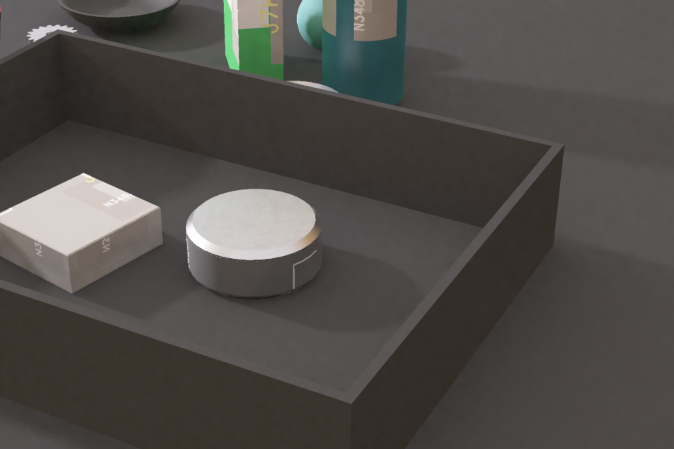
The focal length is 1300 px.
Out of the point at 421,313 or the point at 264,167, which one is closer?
the point at 421,313

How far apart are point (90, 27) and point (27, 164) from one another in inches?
10.10

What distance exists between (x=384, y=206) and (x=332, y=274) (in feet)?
0.312

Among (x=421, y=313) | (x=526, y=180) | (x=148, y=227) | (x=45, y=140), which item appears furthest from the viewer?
(x=45, y=140)

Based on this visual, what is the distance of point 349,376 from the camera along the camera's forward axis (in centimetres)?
73.4

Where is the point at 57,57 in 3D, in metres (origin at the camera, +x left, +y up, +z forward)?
(0.211, 0.126, 0.982)

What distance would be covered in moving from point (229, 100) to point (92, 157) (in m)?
0.115

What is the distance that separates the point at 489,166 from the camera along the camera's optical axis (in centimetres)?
85.4

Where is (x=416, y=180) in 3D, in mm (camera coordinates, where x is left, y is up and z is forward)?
(-54, 30, 886)

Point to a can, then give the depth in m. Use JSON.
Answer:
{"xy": [254, 243], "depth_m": 0.790}

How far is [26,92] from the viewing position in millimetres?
959

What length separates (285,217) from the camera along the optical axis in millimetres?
817

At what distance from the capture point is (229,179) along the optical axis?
3.063 feet

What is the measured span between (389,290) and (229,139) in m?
0.204

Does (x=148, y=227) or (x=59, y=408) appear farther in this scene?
(x=148, y=227)

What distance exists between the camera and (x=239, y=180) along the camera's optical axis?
3.058 ft

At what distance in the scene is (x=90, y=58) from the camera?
3.195ft

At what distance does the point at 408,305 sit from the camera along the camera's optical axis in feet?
2.613
